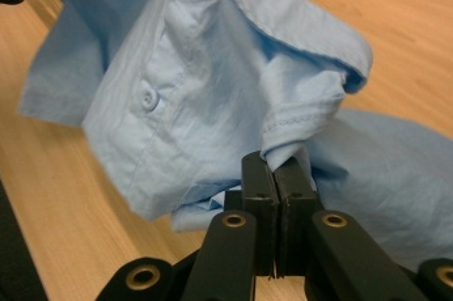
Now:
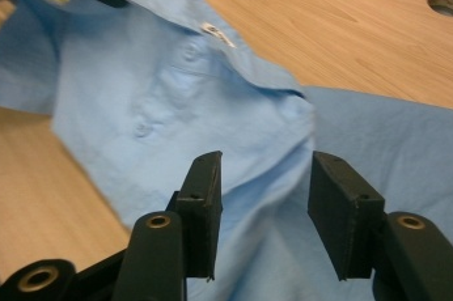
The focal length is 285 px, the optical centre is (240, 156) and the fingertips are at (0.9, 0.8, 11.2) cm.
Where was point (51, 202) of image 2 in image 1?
[98, 209]
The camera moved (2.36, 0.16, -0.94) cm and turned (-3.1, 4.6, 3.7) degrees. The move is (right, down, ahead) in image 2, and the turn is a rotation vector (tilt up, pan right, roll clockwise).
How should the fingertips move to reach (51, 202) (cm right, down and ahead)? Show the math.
Match in image 1: (98, 209)
Lens distortion: small
With the camera's turn undone = (98, 209) rotated by (3.1, -4.6, -3.7) degrees = (73, 205)
Parallax in x = 73 - 51 = 22 px
Pixels from centre = 73 - 240 = -167 px
Depth = (focal length * move right - pixels from centre * move ahead) / parallax = (285 * 2.36 - (-167) * (-0.94)) / 22 = (672.6 - 156.98) / 22 = 515.62 / 22 = 23.4 cm
Right of the camera: about -15.7 cm
Down from the camera: about 3.8 cm
From the fingertips = (right, down, depth) - fingertips = (-15.7, 3.8, 23.4) - (0.9, 0.8, 11.2) = (-16.6, 3.0, 12.2) cm
Between the fingers? no
